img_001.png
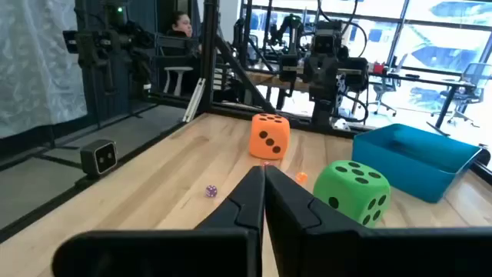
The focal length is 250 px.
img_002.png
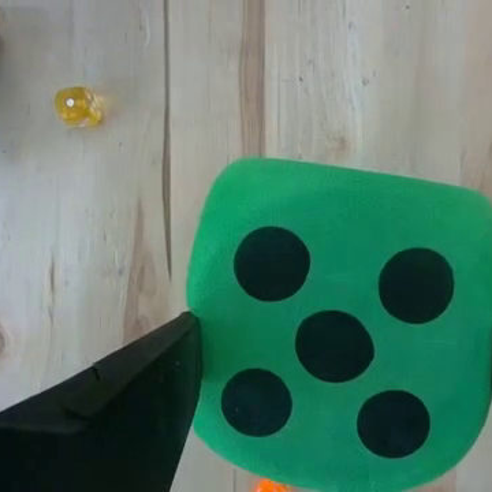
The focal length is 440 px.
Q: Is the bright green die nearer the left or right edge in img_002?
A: Right
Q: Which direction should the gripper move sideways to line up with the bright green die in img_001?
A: Right
